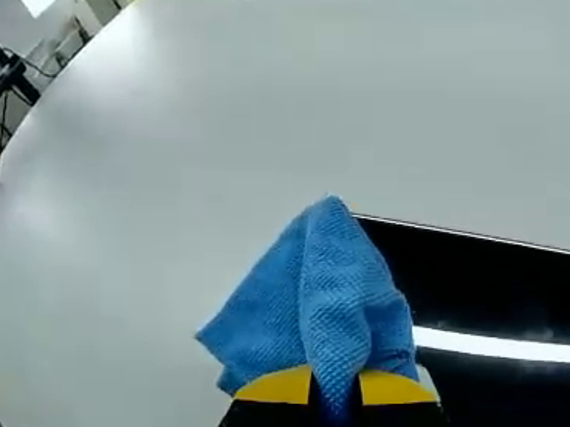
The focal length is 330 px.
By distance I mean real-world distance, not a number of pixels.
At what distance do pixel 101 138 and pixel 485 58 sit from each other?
14.68 inches

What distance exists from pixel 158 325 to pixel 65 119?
1.237 feet

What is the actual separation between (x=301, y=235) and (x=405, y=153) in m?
0.091

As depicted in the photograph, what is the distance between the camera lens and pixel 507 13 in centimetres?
23.7

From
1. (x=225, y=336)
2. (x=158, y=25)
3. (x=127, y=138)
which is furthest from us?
(x=158, y=25)

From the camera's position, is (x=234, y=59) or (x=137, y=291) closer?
(x=137, y=291)

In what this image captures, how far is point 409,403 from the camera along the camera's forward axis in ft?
0.248

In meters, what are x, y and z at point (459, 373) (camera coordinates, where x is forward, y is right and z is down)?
(0.113, 0.073, 0.069)

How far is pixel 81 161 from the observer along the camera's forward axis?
11.63 inches

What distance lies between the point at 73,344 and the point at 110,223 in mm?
97

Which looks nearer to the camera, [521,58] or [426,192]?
[426,192]

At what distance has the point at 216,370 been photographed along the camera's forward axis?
5.94 inches

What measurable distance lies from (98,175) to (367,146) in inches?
9.39

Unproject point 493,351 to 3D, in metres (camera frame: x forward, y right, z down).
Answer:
(0.112, 0.090, 0.061)

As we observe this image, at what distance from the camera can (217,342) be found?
13.6 cm

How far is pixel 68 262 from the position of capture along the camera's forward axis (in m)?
0.226

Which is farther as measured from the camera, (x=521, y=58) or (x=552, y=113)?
(x=521, y=58)

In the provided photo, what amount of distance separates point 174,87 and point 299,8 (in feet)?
0.554

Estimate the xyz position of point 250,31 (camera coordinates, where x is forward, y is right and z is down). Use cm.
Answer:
(32.3, -4.3, -20.3)

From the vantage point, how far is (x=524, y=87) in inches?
7.20

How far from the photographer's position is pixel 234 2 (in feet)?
1.301

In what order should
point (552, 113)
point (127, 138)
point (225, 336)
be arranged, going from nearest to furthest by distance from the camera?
point (225, 336) → point (552, 113) → point (127, 138)

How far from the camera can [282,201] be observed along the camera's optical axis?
191 millimetres
